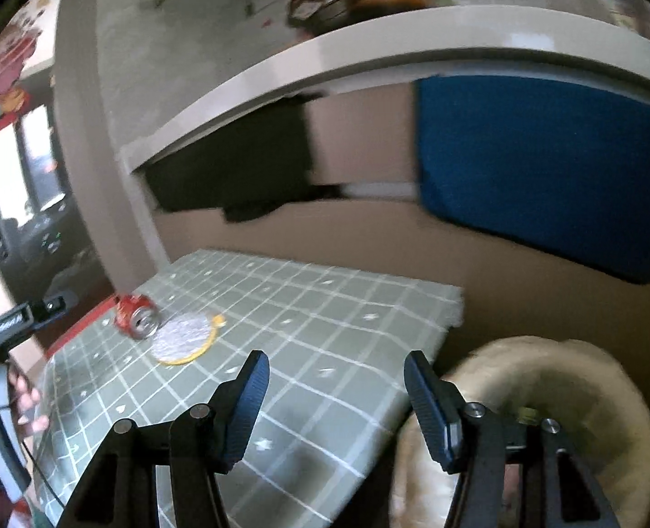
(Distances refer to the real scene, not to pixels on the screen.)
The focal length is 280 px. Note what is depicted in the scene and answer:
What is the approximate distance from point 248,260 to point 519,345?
1.613 feet

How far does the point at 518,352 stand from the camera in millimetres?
192

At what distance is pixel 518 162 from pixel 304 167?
28.5cm

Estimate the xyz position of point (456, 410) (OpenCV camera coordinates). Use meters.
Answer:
(0.040, 0.044, 0.069)

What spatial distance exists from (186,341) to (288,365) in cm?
15.2

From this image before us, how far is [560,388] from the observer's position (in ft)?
0.574

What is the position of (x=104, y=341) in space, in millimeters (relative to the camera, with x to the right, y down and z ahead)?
(-409, 134, 379)

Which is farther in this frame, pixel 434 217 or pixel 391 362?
pixel 434 217

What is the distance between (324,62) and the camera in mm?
273

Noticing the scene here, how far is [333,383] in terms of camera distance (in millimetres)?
255

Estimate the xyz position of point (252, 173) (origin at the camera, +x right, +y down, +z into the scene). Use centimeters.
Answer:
(-12.5, -15.5, 45.0)

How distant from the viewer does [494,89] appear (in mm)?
205

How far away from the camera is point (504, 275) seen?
0.303 metres

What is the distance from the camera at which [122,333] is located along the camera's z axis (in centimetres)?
39.5

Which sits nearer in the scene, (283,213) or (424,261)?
(424,261)

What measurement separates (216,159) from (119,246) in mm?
604

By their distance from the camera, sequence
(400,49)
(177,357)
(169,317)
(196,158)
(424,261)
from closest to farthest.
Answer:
(400,49) → (177,357) → (424,261) → (169,317) → (196,158)

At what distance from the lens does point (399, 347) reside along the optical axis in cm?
28.3

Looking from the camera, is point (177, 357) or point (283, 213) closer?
point (177, 357)

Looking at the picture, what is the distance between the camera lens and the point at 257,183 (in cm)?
45.5

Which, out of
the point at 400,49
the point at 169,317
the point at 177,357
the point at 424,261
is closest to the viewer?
the point at 400,49

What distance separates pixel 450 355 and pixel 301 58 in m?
0.495

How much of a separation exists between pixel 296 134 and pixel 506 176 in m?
0.280
